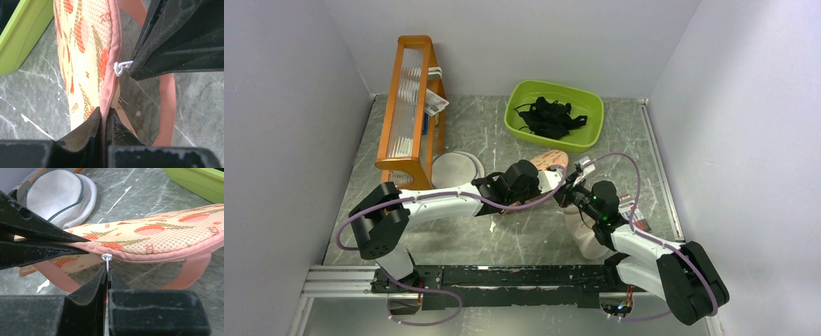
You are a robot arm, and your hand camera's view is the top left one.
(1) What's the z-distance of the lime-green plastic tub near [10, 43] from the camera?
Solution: 27.9 cm
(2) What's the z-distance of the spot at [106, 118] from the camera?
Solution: 11.9 cm
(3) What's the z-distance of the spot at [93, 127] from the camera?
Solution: 9.6 cm
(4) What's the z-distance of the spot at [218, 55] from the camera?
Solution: 10.2 cm
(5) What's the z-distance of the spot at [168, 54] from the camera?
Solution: 10.2 cm
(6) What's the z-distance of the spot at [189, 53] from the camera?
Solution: 10.6 cm
